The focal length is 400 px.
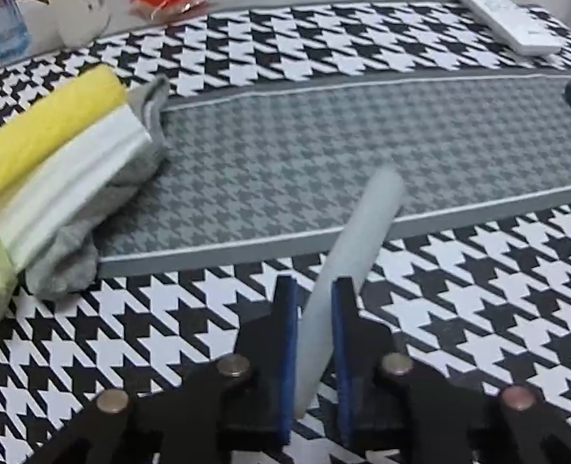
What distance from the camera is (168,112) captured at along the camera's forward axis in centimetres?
23.0

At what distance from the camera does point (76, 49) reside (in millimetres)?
296

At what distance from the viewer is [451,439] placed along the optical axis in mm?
58

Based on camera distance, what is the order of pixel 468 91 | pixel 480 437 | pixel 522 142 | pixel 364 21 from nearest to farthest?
pixel 480 437 → pixel 522 142 → pixel 468 91 → pixel 364 21

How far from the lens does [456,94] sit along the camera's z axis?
0.741 feet

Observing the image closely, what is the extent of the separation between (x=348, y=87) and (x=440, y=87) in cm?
6.1

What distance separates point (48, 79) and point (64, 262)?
210 mm

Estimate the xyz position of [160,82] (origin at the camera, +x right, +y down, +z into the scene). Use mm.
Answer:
(-74, -84, 209)

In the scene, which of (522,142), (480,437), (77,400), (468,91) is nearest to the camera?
(480,437)

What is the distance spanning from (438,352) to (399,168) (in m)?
0.10

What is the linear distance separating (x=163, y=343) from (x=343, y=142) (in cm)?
13.4

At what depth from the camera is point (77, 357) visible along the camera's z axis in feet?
0.48

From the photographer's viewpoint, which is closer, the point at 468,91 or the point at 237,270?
the point at 237,270

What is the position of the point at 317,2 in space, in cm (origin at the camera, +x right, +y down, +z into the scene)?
(2.6, -20.3, 30.9)

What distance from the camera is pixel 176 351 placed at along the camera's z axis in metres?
0.15

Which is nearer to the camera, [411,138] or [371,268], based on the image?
[371,268]

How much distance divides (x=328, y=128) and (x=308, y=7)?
16.5cm

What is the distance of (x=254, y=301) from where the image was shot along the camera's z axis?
6.21 inches

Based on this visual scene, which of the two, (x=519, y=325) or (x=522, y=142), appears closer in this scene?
(x=519, y=325)

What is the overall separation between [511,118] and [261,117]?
0.15 metres

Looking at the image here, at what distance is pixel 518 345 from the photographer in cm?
13.6

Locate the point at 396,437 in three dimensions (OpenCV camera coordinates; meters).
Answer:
(0.021, 0.041, 0.068)

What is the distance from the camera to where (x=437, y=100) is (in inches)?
8.76
